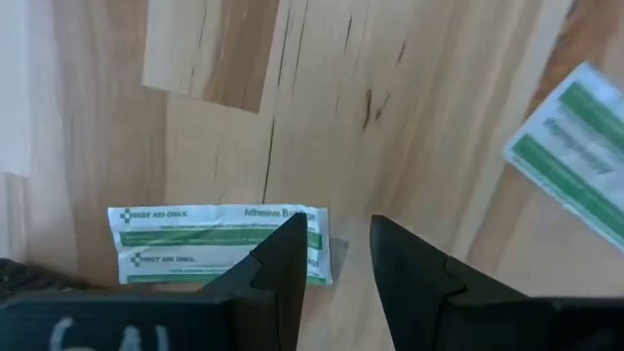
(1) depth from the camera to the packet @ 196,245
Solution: 13.6 centimeters
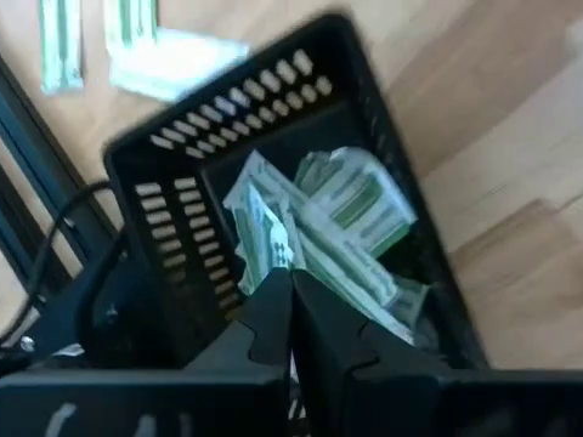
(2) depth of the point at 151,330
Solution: 19.2 centimeters
